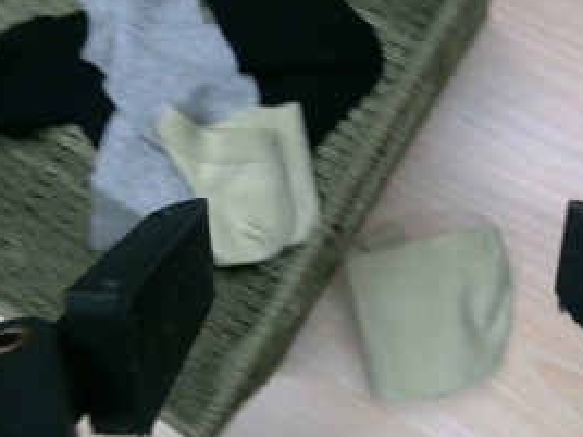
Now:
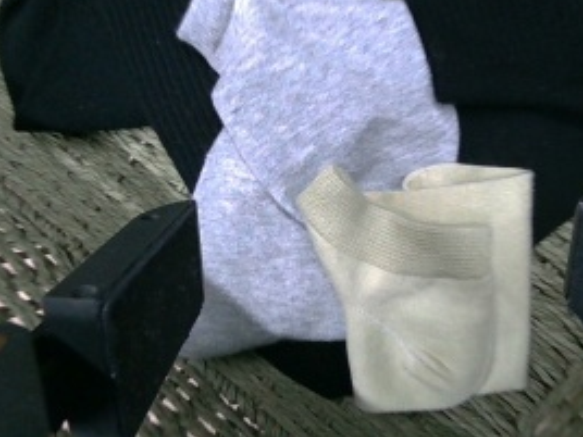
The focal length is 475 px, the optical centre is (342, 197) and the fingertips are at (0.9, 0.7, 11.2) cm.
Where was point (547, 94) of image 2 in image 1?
[300, 59]
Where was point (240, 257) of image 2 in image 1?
[129, 178]
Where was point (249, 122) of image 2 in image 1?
[126, 96]
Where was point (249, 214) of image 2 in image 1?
[131, 149]
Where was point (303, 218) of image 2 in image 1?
[162, 142]
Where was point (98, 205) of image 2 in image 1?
[42, 180]
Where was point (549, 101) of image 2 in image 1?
[302, 62]
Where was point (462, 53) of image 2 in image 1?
[252, 46]
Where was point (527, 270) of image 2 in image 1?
[306, 158]
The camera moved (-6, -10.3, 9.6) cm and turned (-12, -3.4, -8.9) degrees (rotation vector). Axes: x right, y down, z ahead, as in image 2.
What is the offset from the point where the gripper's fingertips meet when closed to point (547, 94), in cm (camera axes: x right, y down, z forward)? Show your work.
Match in image 1: (300, 59)
Lens distortion: small
Corrected for the turn = (300, 59) rotated by (12, 3.4, 8.9) degrees = (358, -60)
Shift in x = 358 - 547 = -189 px
Pixels from centre = 358 - 342 = 16 px
Depth = (focal length * move right - pixels from centre * move ahead) / shift = (475 * (-6) - 16 * 9.6) / (-189) = (-2850 - 153.6) / (-189) = -3003.6 / (-189) = 15.9 cm
Right of the camera = (x - centre x) * depth / focal length = (547 - 342) * 15.9 / 475 = 6.9 cm
Down from the camera = (y - centre y) * depth / focal length = (94 - 197) * 15.9 / 475 = -3.4 cm
Offset = (right, down, depth) - fingertips = (6.9, -3.4, 15.9) - (0.9, 0.7, 11.2) = (6.0, -4.1, 4.7) cm
Between the fingers? no
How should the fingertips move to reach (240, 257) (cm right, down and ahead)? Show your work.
Match in image 1: (129, 178)
Lens distortion: small
Corrected for the turn = (129, 178) rotated by (12, 3.4, 8.9) degrees = (168, 47)
Shift in y = 47 - 257 = -210 px
Pixels from centre = 47 - 197 = -150 px
Depth = (focal length * move down - pixels from centre * move ahead) / shift = (475 * (-10.3) - (-150) * 9.6) / (-210) = (-4892.5 - (-1440)) / (-210) = -3452.5 / (-210) = 16.4 cm
Right of the camera = (x - centre x) * depth / focal length = (240 - 342) * 16.4 / 475 = -3.5 cm
Down from the camera = (y - centre y) * depth / focal length = (257 - 197) * 16.4 / 475 = 2.1 cm
Offset = (right, down, depth) - fingertips = (-3.5, 2.1, 16.4) - (0.9, 0.7, 11.2) = (-4.4, 1.4, 5.2) cm
Between the fingers? no
